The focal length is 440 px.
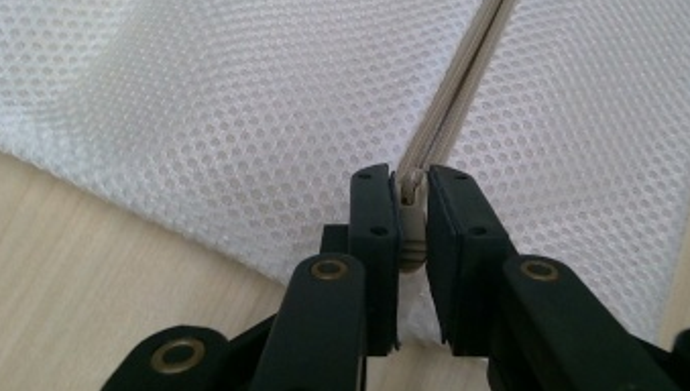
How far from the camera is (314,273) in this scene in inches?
2.89

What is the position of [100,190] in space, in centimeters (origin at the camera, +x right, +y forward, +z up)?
(-7.1, 13.4, 0.1)

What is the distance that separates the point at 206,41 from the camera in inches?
6.01

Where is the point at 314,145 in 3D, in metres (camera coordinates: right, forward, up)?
(-0.009, 0.141, 0.016)

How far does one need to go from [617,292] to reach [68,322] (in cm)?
15.6

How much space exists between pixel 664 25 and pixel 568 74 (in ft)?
0.161

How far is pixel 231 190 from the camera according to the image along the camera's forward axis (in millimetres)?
136

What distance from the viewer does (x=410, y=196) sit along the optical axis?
0.107 meters

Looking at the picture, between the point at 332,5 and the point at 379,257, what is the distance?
0.371ft

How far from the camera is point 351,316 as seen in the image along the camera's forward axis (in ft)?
0.203

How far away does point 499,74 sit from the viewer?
0.149 m

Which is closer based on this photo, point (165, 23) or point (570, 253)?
point (570, 253)

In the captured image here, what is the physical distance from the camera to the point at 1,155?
0.458ft

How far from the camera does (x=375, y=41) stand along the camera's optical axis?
0.154 metres

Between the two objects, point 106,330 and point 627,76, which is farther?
point 627,76

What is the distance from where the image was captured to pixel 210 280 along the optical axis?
0.128 m

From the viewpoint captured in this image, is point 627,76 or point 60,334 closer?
point 60,334

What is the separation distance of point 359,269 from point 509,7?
133 mm

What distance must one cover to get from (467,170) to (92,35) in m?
0.132

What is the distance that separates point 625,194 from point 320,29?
4.58 inches

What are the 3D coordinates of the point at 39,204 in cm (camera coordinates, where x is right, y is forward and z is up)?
(-8.9, 13.5, -0.3)
